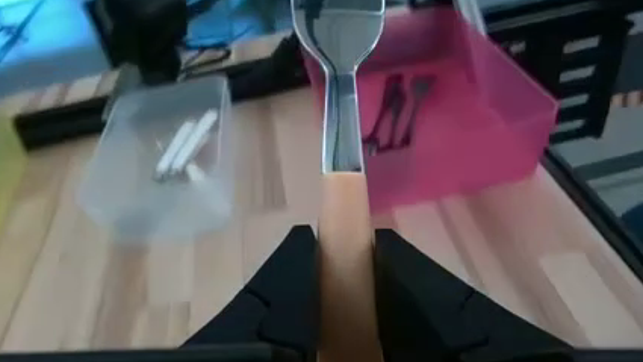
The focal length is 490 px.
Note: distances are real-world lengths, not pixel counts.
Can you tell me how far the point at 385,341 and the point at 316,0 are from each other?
0.08 metres

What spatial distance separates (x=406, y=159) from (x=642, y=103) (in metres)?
1.78

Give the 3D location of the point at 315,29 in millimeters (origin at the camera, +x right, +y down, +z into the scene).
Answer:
(-2, -37, 119)

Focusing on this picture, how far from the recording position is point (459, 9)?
550 millimetres

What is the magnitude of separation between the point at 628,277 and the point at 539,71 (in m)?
0.37

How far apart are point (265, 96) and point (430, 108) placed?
0.676ft

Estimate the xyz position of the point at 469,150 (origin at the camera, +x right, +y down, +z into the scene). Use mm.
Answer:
(117, -24, 394)

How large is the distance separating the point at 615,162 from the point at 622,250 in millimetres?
1457

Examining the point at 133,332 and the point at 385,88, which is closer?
the point at 133,332

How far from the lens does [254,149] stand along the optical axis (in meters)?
0.53

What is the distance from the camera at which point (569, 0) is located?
0.63m

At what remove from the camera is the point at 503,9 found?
2.101 feet

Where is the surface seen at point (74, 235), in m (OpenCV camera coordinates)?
(-0.241, 0.053, 0.467)

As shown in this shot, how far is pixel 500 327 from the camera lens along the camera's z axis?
0.07m

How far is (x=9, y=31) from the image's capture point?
3519 millimetres

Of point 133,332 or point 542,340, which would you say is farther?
point 133,332

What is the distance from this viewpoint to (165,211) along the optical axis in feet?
1.36

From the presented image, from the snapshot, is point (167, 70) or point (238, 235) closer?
point (238, 235)

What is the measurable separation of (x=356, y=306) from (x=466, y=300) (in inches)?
1.01

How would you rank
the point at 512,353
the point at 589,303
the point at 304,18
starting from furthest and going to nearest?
1. the point at 589,303
2. the point at 304,18
3. the point at 512,353

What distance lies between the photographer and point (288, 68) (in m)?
0.60

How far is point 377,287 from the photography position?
0.315 feet

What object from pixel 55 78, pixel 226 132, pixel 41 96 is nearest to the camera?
pixel 226 132
